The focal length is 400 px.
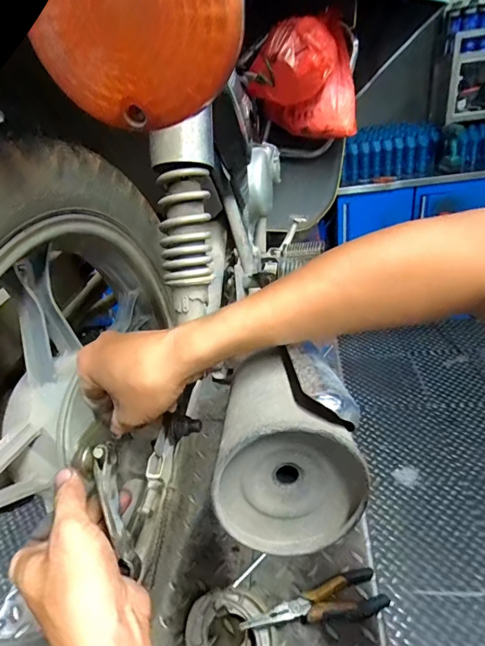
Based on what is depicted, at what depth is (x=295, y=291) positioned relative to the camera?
11.75 inches

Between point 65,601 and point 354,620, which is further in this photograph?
point 354,620

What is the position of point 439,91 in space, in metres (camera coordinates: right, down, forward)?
(0.830, -0.977, 1.682)

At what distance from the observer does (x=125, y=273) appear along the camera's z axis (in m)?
0.510

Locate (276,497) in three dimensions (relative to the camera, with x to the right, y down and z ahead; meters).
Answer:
(0.025, 0.126, 0.288)

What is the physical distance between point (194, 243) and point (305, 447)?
221mm

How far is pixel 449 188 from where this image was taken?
2.210 metres

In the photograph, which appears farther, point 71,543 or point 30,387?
point 30,387

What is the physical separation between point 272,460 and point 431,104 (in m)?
2.110

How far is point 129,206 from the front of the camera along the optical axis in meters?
0.452

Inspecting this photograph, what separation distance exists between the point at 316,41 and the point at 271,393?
0.751 metres

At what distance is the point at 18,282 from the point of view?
0.333m

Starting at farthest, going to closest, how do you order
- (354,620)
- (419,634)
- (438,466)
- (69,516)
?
1. (438,466)
2. (419,634)
3. (354,620)
4. (69,516)

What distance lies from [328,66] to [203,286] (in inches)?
24.69

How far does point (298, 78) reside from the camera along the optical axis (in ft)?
2.639

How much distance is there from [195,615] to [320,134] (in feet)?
3.142

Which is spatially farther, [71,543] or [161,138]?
[161,138]

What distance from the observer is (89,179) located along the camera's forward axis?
369mm

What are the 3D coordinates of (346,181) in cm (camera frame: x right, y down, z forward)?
(58.4, -79.8, 224.7)

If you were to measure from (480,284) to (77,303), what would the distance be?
502mm

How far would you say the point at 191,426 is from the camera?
401mm

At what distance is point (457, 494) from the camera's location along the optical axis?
1.699m

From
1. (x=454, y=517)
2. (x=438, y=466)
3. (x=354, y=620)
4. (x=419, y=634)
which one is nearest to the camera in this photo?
(x=354, y=620)
